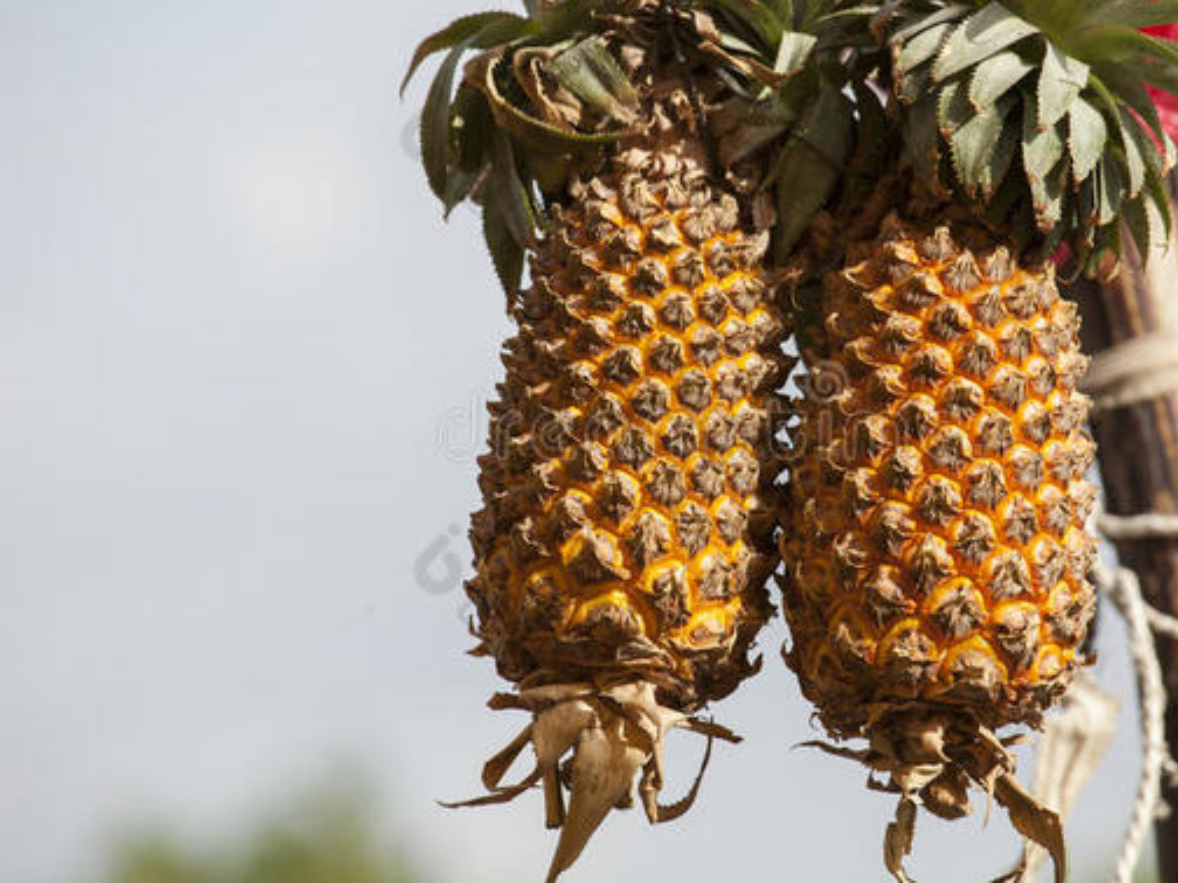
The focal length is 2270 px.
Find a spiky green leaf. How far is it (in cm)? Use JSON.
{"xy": [980, 40], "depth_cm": 77.8}
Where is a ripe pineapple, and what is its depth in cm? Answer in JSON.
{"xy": [629, 468], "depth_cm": 74.3}
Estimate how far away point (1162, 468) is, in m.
1.12
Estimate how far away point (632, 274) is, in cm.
76.4
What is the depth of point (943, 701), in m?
0.75
